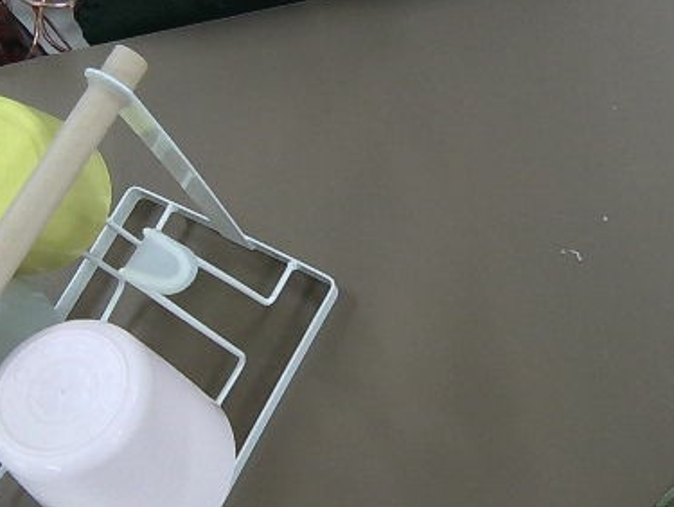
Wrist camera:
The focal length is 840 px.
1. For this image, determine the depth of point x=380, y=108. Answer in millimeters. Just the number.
473
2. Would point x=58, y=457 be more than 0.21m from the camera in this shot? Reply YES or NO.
YES
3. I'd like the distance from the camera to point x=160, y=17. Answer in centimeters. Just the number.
50.7
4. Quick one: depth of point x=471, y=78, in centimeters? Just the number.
47.2
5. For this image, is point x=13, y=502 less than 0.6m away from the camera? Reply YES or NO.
YES
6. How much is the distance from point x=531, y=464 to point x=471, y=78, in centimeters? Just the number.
21.6
